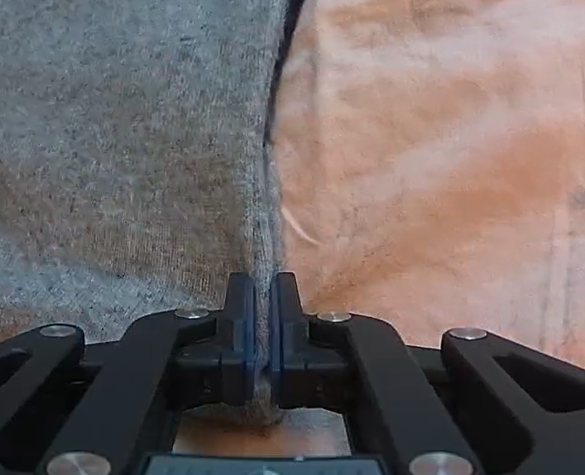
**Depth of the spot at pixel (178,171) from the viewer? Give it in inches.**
around 6.6 in

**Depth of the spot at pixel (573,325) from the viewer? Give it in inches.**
around 5.2 in

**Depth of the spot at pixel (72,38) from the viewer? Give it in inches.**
around 9.3 in

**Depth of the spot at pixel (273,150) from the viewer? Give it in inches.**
around 7.2 in

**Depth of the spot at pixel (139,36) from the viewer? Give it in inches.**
around 8.8 in

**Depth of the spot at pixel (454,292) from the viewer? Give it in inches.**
around 5.8 in

